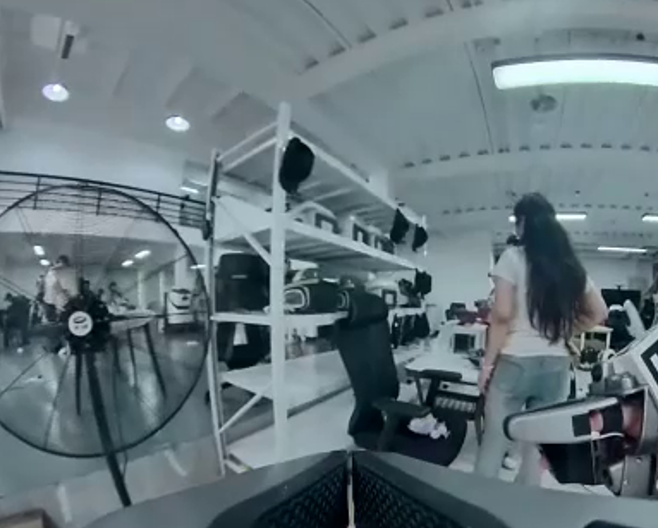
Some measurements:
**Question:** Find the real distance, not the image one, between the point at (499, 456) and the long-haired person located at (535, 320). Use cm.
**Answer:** 62.8 cm

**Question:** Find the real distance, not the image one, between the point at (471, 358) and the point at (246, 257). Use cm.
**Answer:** 180.4 cm

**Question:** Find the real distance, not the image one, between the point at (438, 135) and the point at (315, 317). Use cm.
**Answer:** 257.5 cm

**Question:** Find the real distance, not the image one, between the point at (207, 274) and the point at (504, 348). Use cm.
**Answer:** 153.2 cm

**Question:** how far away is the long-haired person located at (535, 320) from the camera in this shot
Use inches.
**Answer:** 32.4 in

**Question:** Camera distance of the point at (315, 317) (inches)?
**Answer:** 48.1 in

